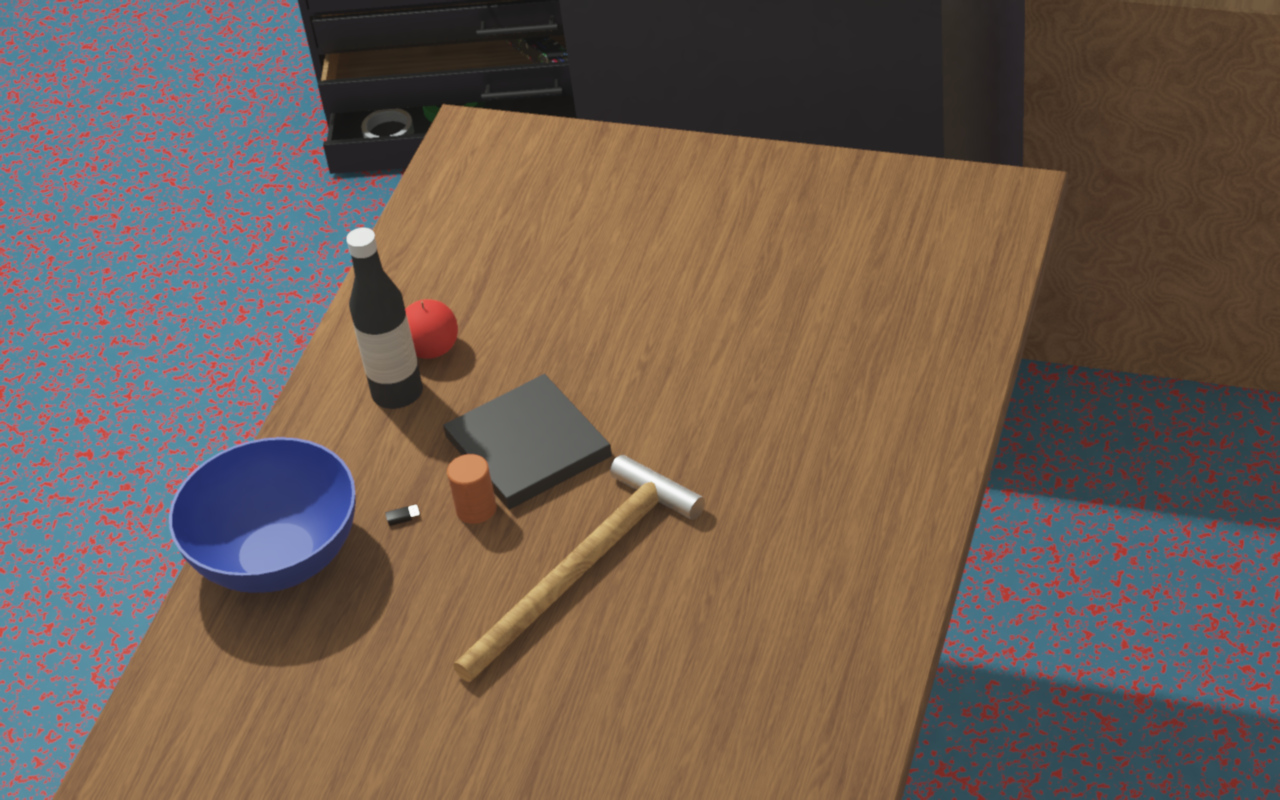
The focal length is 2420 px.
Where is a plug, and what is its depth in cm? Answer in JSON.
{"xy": [401, 515], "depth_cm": 261.4}
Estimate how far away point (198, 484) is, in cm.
260.5
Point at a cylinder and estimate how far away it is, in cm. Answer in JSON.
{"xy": [471, 488], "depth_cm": 256.8}
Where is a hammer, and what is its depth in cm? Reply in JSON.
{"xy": [582, 558], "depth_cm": 252.4}
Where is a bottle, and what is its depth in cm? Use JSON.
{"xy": [381, 327], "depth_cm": 266.1}
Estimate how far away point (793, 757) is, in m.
2.343
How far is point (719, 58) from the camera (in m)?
3.273
